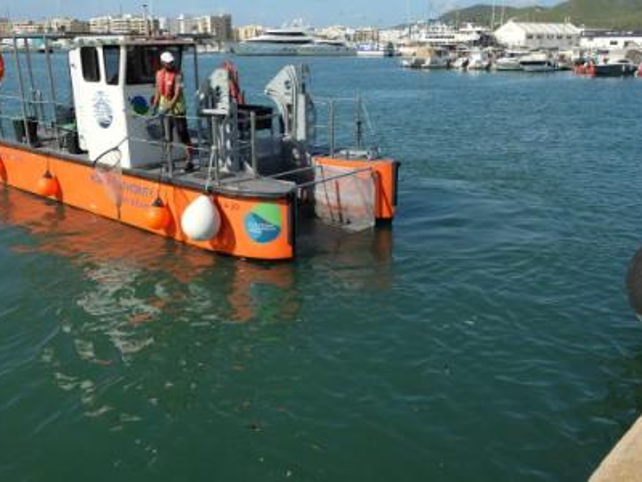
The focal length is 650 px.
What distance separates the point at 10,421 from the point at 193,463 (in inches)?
91.3

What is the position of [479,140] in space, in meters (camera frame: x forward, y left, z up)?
(27.49, -6.58, 4.19)

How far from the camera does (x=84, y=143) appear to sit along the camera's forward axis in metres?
14.7

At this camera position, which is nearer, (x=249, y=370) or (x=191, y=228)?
(x=249, y=370)

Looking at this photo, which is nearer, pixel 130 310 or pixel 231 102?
pixel 130 310

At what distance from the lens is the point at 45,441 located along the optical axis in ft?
22.6

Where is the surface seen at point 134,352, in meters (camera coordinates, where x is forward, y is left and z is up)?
(8.87, 2.57, -1.53)

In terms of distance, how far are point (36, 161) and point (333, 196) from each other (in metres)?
7.51

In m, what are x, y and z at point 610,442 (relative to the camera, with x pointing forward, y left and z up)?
(7.04, -3.07, -2.14)

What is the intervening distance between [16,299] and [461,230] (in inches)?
351

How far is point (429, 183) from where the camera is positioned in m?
18.8

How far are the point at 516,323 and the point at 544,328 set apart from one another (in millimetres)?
404

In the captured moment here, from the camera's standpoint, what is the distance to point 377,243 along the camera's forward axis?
13377 mm

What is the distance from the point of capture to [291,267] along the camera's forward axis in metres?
11.9

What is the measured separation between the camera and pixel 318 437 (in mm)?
7001

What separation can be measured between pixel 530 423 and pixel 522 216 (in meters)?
8.86

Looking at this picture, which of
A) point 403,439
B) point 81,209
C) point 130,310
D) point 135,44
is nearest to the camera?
point 403,439

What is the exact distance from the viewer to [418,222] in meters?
14.9

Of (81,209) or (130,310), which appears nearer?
(130,310)

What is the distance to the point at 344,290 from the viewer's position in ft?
36.4

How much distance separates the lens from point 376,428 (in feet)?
23.5

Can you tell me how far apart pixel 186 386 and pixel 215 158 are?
222 inches

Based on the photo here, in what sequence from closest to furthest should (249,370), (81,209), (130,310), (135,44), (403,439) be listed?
(403,439) → (249,370) → (130,310) → (135,44) → (81,209)
